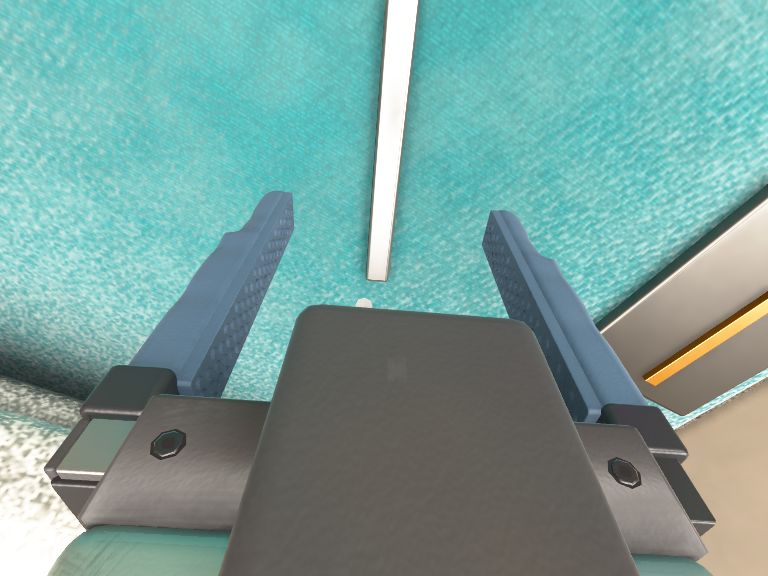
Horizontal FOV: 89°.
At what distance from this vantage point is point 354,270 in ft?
1.005

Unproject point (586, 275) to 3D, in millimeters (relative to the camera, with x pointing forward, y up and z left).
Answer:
(305, 10, -157)

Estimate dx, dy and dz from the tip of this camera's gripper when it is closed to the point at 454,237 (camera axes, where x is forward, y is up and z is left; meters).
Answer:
(0.122, 0.008, -0.049)

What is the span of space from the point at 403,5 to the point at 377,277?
0.169m

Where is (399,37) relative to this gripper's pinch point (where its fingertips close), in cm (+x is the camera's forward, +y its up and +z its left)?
(4.3, 10.4, -0.5)

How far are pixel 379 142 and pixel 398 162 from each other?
0.056 feet

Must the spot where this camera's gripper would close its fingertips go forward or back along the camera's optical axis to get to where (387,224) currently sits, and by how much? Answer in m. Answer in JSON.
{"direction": "forward", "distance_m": 0.107}

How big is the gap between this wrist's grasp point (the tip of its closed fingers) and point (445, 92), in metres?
0.113

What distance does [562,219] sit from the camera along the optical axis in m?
0.278

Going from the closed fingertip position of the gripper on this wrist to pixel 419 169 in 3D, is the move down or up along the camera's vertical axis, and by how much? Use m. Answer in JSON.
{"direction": "up", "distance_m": 0.049}

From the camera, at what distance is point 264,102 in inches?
9.30

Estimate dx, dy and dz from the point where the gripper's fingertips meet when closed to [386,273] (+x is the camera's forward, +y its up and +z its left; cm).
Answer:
(13.2, -1.8, 0.1)

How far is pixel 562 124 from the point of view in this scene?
24.1cm

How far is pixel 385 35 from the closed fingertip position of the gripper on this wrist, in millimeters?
113

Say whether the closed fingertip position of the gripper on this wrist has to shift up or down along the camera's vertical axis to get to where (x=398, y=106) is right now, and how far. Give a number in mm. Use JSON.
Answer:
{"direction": "up", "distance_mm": 77}

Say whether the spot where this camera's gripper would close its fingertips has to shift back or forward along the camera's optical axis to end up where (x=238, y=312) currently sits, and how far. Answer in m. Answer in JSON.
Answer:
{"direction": "back", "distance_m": 0.063}

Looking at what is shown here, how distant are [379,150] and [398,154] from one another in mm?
12

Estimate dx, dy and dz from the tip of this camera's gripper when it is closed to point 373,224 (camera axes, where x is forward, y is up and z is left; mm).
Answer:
(108, 15, 10)

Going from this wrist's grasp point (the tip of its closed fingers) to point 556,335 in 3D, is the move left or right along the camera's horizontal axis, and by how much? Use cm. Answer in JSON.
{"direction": "right", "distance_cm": 4.1}

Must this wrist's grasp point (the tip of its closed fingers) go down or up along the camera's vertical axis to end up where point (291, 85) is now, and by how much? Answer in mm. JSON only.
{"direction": "up", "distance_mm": 90}
